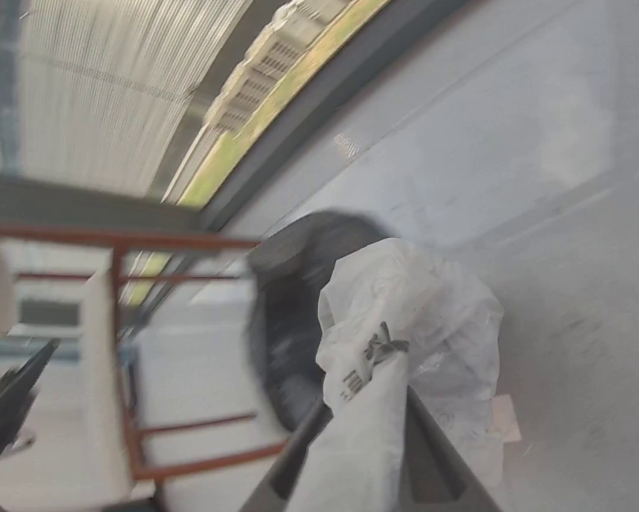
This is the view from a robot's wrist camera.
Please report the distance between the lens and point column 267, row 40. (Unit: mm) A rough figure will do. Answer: 539
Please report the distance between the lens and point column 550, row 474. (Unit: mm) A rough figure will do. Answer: 293
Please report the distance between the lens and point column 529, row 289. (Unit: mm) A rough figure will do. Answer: 342
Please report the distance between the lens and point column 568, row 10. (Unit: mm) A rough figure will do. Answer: 272
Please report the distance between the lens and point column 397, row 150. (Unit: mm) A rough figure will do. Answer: 513
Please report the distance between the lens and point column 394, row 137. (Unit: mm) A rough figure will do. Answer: 520
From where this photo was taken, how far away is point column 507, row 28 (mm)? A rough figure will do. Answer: 350
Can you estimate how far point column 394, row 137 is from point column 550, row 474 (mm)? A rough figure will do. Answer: 596
